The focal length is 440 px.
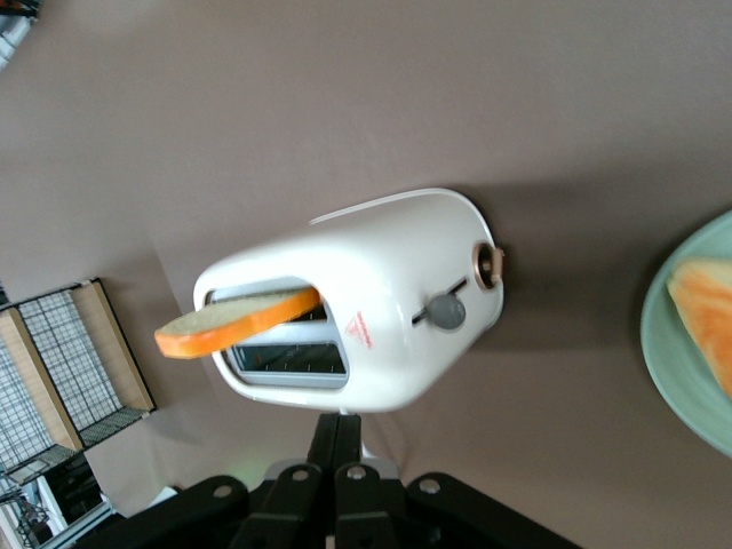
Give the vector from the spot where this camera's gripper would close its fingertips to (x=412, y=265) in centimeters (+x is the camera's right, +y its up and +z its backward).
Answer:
(3.4, 5.9, -10.1)

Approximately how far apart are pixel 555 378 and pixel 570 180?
0.171 m

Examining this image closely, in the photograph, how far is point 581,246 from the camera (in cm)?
33.4

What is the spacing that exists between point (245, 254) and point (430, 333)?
153mm

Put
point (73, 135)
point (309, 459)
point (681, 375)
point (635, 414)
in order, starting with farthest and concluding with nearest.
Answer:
point (73, 135), point (635, 414), point (681, 375), point (309, 459)

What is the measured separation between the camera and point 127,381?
2.971 ft

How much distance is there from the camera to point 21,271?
3.777ft

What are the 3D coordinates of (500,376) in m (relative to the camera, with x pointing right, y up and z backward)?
(0.122, -0.096, -0.414)

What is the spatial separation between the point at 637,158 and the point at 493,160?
10.0 cm

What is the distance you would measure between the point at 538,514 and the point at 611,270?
0.271 m

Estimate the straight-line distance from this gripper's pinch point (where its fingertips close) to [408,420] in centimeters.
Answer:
37.1

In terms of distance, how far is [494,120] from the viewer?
340 mm

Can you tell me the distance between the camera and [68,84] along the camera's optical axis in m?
0.689

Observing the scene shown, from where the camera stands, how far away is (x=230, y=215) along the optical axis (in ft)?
1.863

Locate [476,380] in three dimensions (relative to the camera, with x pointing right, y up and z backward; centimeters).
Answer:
(10.3, -10.3, -43.1)

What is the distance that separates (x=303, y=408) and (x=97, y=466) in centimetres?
114.2

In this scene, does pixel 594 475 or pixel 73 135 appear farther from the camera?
pixel 73 135

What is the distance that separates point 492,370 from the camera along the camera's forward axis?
0.417 metres

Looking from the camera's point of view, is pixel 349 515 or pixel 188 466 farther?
pixel 188 466

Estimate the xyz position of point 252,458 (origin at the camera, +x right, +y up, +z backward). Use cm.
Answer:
(-20.4, -31.4, -75.4)

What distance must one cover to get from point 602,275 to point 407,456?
1.049ft

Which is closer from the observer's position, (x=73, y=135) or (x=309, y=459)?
(x=309, y=459)

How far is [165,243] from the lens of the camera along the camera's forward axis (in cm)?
68.1

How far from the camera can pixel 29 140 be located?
2.768ft

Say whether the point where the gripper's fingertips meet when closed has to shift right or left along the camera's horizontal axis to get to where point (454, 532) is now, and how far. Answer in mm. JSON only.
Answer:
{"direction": "right", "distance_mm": 27}

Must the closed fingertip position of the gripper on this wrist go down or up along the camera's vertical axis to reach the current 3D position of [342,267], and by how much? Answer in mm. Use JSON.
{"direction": "up", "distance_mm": 58}

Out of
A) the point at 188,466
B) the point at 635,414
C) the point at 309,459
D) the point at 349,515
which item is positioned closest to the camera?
the point at 349,515
